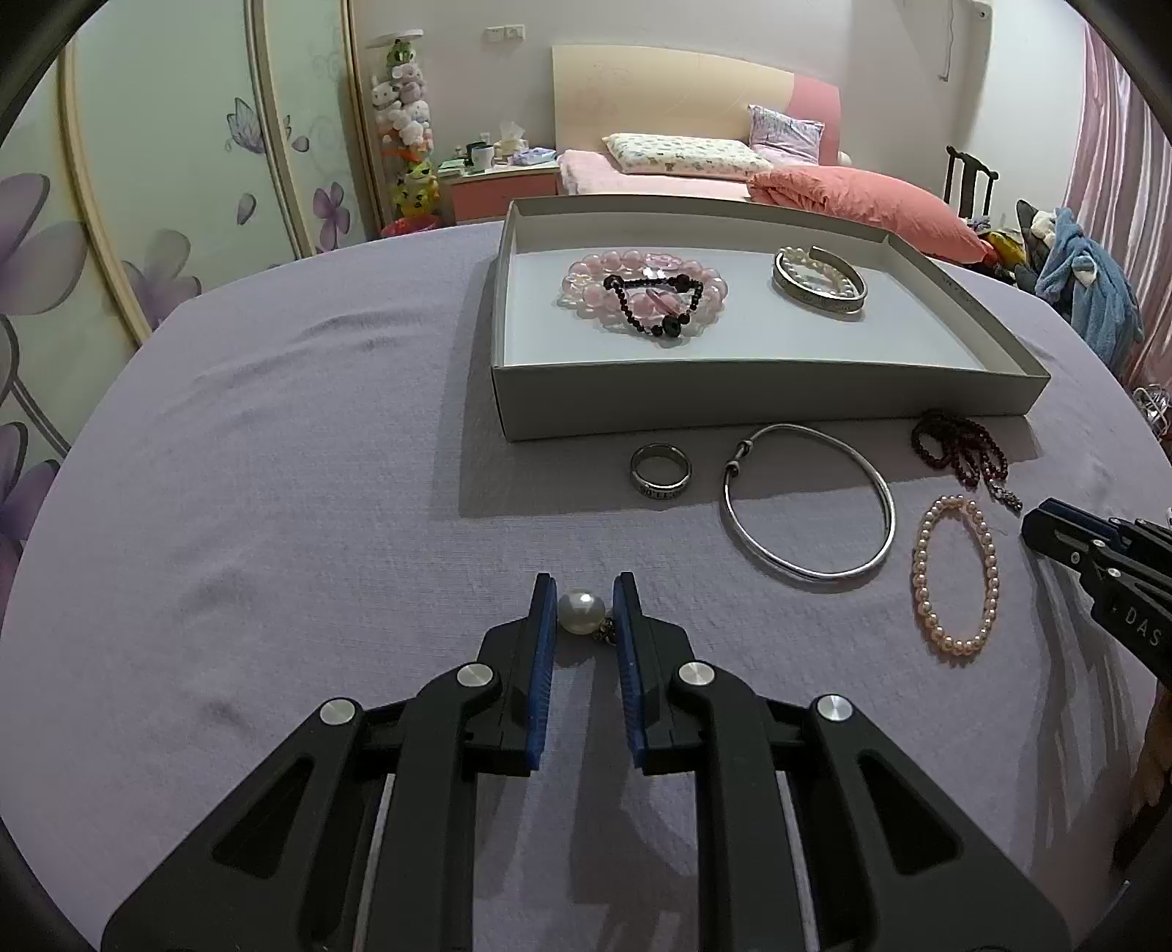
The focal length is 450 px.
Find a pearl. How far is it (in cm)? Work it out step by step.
Pixel: (579, 609)
Opposite edges: (581, 589), (581, 634)
Size in pixels = 634 − 589 = 45 px
Actual size ≈ 1.2 cm
Depth = focal length × actual size ÷ size in pixels = 450 × 1.2 ÷ 45 = 12.0 cm
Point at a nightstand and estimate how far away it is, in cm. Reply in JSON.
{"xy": [474, 196], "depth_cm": 153.1}
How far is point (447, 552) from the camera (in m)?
0.135
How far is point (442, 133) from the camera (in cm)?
151.1
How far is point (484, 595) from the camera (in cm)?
12.6
